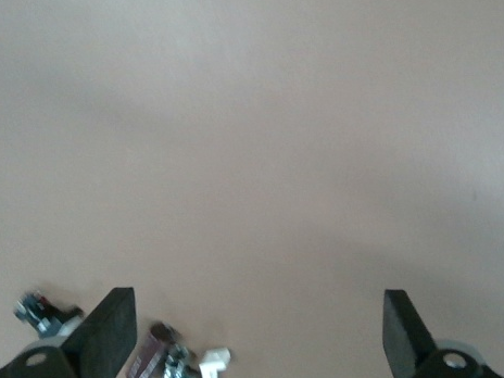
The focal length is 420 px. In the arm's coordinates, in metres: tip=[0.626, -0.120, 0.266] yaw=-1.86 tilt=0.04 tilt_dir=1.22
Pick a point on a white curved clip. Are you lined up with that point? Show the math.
White curved clip: pixel (215, 360)
Going straight down, the gripper lands at: (287, 191)
Error right in the picture ≈ -0.079 m
Error up in the picture ≈ -0.177 m
Picture right, in the arm's axes = (cos(yaw), sin(yaw)) = (cos(-1.86), sin(-1.86)) = (-0.285, -0.958)
Picture up, in the arm's axes = (-sin(yaw), cos(yaw)) = (0.958, -0.285)
Move = error right × picture right + error up × picture up = -0.079 × (-0.285, -0.958) + (-0.177) × (0.958, -0.285) = (-0.147, 0.126) m
Target = tip + move = (0.626, -0.120) + (-0.147, 0.126) = (0.479, 0.006) m
Distance to move = √((-0.147)² + 0.126²) = 0.194 m
Lined up (within 0.02 m)? 0.194 ≥ 0.02, so no
